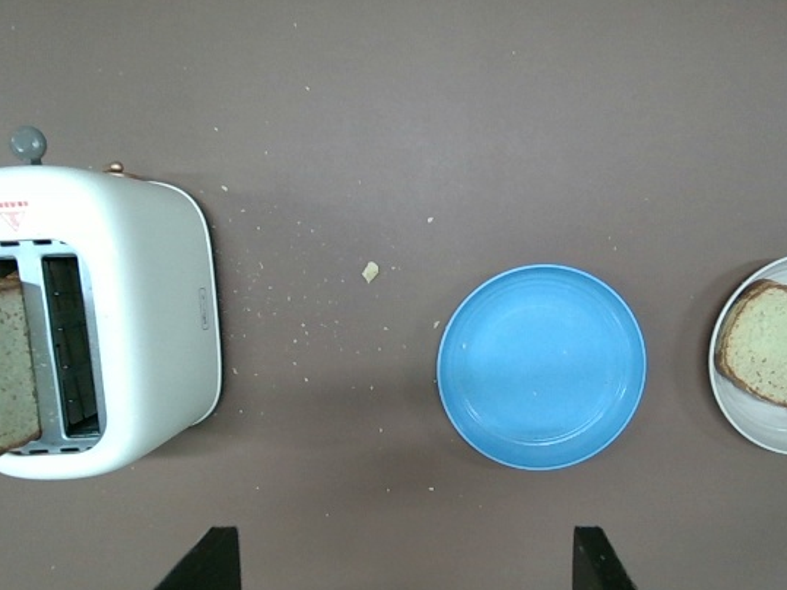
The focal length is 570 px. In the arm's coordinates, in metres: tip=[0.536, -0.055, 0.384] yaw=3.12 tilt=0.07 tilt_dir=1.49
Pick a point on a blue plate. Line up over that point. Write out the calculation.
Blue plate: at (542, 365)
Spot straight below the gripper: (435, 326)
Gap right in the image ≈ 0.103 m
Gap up in the image ≈ -0.039 m
Image right, in the arm's axes = (cos(yaw), sin(yaw)) = (cos(3.12), sin(3.12)) = (-1.000, 0.022)
Image up, in the arm's axes = (-sin(yaw), cos(yaw)) = (-0.022, -1.000)
Move = gap right * image right + gap up * image up = 0.103 * (-1.000, 0.022) + (-0.039) * (-0.022, -1.000) = (-0.102, 0.041) m
New position = tip + move = (0.536, -0.055) + (-0.102, 0.041) = (0.434, -0.014) m
Distance to move = sqrt((-0.102)^2 + 0.041^2) = 0.110 m
Lined up to begin with (within 0.02 m)? 0.110 >= 0.02, so no
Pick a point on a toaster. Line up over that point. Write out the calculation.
Toaster: at (107, 248)
Spot straight below the gripper: (435, 326)
Gap right in the image ≈ -0.219 m
Gap up in the image ≈ 0.083 m
Image right, in the arm's axes = (cos(yaw), sin(yaw)) = (cos(3.12), sin(3.12)) = (-1.000, 0.022)
Image up, in the arm's axes = (-sin(yaw), cos(yaw)) = (-0.022, -1.000)
Move = gap right * image right + gap up * image up = -0.219 * (-1.000, 0.022) + 0.083 * (-0.022, -1.000) = (0.217, -0.088) m
New position = tip + move = (0.536, -0.055) + (0.217, -0.088) = (0.753, -0.143) m
Distance to move = sqrt(0.217^2 + (-0.088)^2) = 0.234 m
Lined up to begin with (within 0.02 m)? 0.234 >= 0.02, so no
